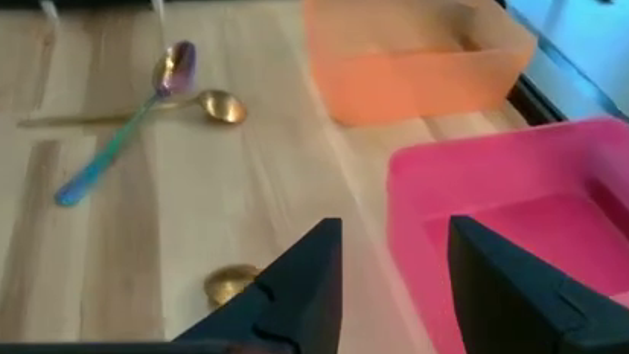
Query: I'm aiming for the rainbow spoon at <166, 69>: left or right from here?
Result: Compared with the jaws, the rainbow spoon at <166, 69> is off to the left.
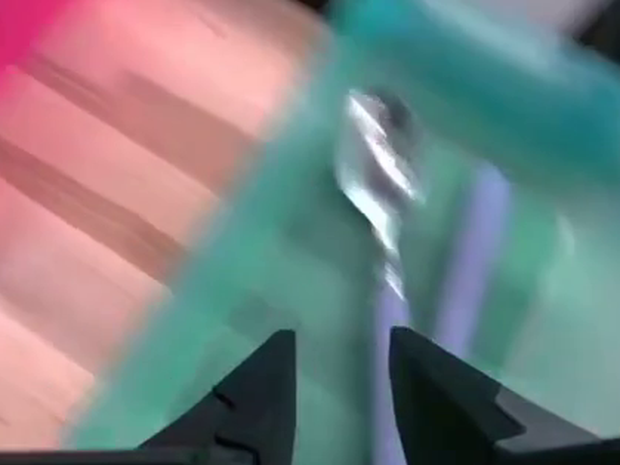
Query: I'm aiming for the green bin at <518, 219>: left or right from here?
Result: Compared with the jaws, the green bin at <518, 219> is off to the right.
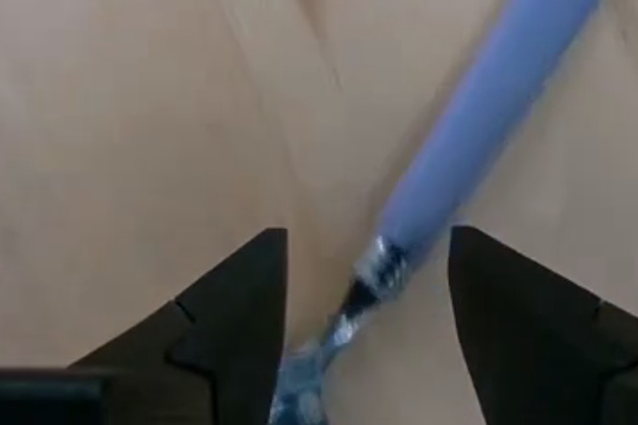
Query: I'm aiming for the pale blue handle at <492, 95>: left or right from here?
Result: Compared with the jaws, the pale blue handle at <492, 95> is off to the right.
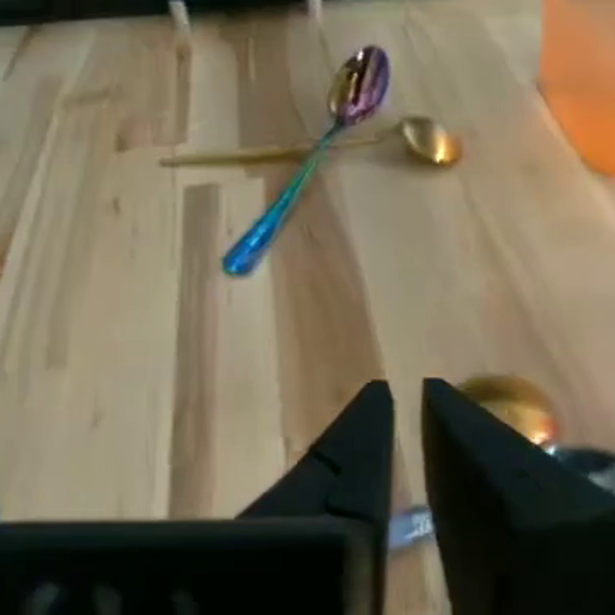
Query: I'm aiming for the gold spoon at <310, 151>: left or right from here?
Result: Compared with the jaws, the gold spoon at <310, 151> is off to the left.
